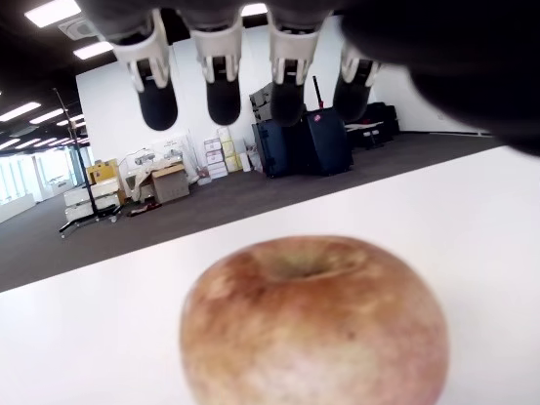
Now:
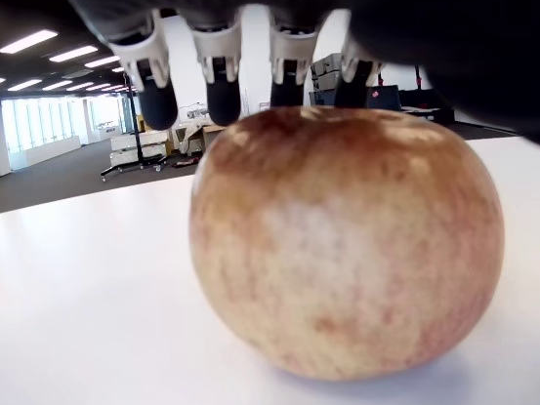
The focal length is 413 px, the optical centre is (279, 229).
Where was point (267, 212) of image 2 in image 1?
[251, 376]
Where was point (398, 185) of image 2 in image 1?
[351, 344]
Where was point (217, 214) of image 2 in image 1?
[209, 373]
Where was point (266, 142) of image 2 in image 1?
[236, 314]
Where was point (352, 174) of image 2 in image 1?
[314, 341]
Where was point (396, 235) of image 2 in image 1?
[355, 381]
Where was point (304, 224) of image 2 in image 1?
[282, 385]
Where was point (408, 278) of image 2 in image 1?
out of view
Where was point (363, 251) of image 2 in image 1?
[331, 396]
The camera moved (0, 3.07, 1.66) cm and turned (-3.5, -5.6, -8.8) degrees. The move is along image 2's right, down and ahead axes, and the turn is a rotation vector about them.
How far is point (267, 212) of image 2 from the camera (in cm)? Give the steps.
Match in image 1: (251, 376)
Lens distortion: too large to triangulate
Estimated depth ≈ 7.5 cm
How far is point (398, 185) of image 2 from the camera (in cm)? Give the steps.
Match in image 1: (351, 344)
Lens distortion: too large to triangulate
Estimated depth ≈ 7.0 cm
